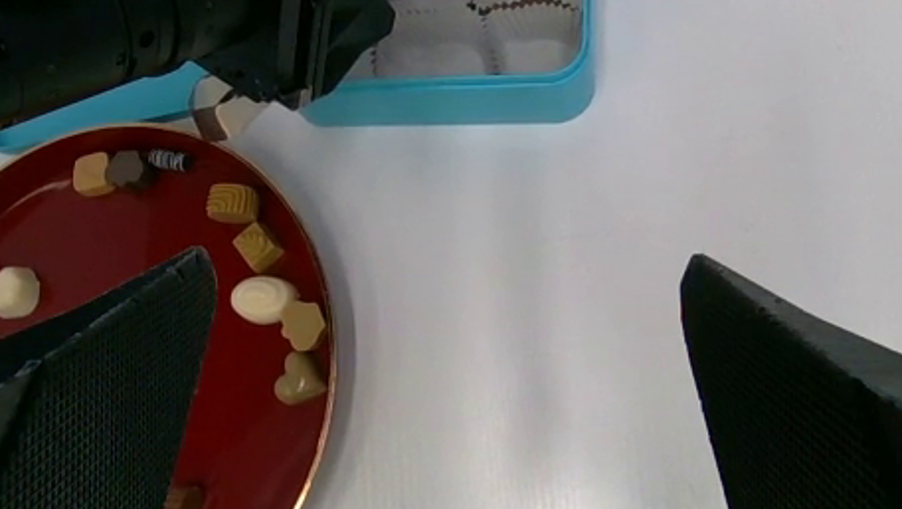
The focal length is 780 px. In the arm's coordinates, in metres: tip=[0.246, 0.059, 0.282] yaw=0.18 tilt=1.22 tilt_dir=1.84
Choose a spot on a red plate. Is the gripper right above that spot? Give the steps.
Red plate: at (250, 446)
Where the gripper would land: (571, 382)
Gap right in the image ~ -0.175 m
Gap up in the image ~ -0.033 m
Image right, in the arm's axes = (cos(yaw), sin(yaw)) = (cos(0.18), sin(0.18)) = (0.984, 0.179)
Image up, in the arm's axes = (-sin(yaw), cos(yaw)) = (-0.179, 0.984)
Move = gap right * image right + gap up * image up = -0.175 * (0.984, 0.179) + (-0.033) * (-0.179, 0.984) = (-0.166, -0.064) m
New position = tip + move = (0.246, 0.059) + (-0.166, -0.064) = (0.080, -0.005) m
Distance to move = sqrt((-0.166)**2 + (-0.064)**2) = 0.178 m
Lined up (within 0.02 m)? 0.178 >= 0.02, so no
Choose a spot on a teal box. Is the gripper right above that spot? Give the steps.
Teal box: at (440, 100)
Where the gripper would land: (571, 382)
Gap right in the image ~ -0.062 m
Gap up in the image ~ 0.147 m
Image right, in the arm's axes = (cos(yaw), sin(yaw)) = (cos(0.18), sin(0.18)) = (0.984, 0.179)
Image up, in the arm's axes = (-sin(yaw), cos(yaw)) = (-0.179, 0.984)
Move = gap right * image right + gap up * image up = -0.062 * (0.984, 0.179) + 0.147 * (-0.179, 0.984) = (-0.087, 0.134) m
New position = tip + move = (0.246, 0.059) + (-0.087, 0.134) = (0.159, 0.193) m
Distance to move = sqrt((-0.087)**2 + 0.134**2) = 0.160 m
Lined up (within 0.02 m)? 0.160 >= 0.02, so no
